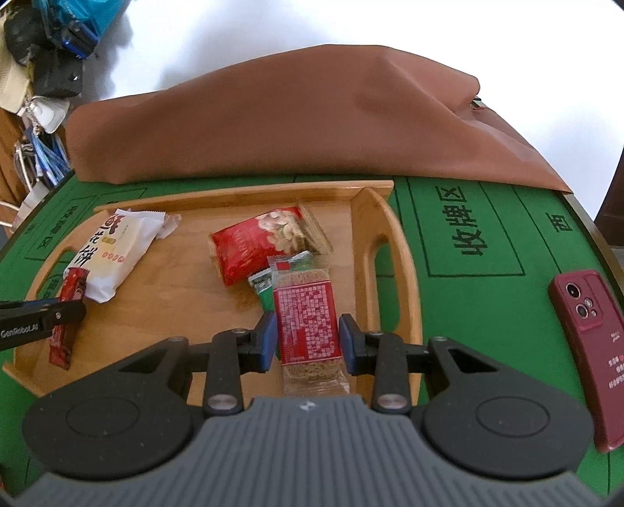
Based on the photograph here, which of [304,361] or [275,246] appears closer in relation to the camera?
[304,361]

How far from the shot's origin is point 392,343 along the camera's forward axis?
0.09 metres

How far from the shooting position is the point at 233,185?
0.35m

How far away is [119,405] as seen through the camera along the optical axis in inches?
1.87

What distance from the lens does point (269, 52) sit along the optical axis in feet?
2.18

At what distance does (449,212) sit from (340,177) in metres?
0.13

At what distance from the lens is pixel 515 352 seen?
160 mm

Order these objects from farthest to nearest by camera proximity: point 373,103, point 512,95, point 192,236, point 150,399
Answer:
point 512,95 > point 373,103 > point 192,236 > point 150,399

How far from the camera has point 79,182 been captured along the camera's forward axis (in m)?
0.47

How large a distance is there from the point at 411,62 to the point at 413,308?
0.42 metres

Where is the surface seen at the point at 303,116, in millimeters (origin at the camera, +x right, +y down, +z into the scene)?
(-6, -172, 354)

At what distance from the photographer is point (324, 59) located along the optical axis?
369 mm

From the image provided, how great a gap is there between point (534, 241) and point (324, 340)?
244 mm

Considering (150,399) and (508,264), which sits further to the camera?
(508,264)

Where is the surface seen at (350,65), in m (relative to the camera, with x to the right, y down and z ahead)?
(0.062, -0.271, 0.368)

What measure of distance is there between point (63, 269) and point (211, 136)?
0.897 feet

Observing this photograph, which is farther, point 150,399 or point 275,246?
point 275,246

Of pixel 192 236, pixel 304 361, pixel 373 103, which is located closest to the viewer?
pixel 304 361

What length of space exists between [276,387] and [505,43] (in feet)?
3.03

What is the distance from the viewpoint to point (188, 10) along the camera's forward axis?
571mm

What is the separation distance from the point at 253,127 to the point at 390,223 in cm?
24.5

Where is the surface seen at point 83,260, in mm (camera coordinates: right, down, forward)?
(-224, 12, 227)

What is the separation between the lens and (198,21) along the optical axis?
23.53 inches
